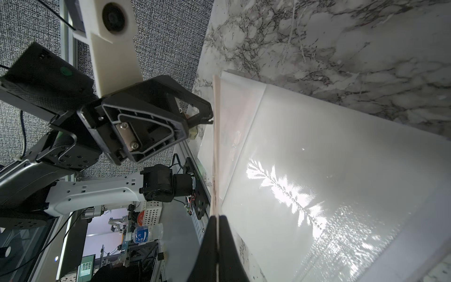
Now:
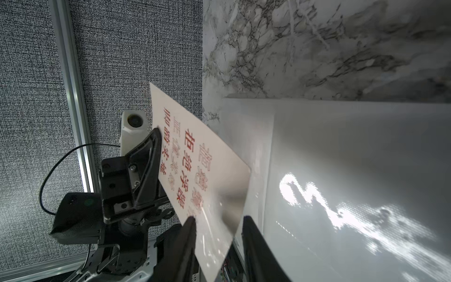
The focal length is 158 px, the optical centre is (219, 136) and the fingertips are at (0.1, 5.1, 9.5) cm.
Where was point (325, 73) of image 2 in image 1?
[299, 77]
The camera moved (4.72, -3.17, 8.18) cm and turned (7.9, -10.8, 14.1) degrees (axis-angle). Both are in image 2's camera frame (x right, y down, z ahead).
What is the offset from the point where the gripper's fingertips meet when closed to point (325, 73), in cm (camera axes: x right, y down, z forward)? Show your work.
Same point in image 1: (299, 77)
Lens distortion: small
Without the rotation = (299, 77) rotated by (-7.9, 10.8, -14.1) degrees = (319, 73)
Disparity in x = 319 - 325 = -6 px, too small to triangulate
Estimated depth: about 14.0 cm
Right of the camera: about 9.5 cm
Down from the camera: about -5.2 cm
From the fingertips = (right, down, depth) - fingertips = (9.5, -5.2, 14.0) - (0.1, 5.1, 9.5) = (9.4, -10.3, 4.5) cm
Between the fingers? no
